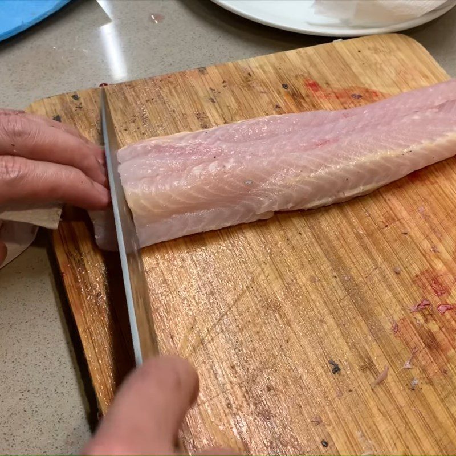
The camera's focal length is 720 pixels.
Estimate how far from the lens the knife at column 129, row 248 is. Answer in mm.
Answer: Roughly 427 mm
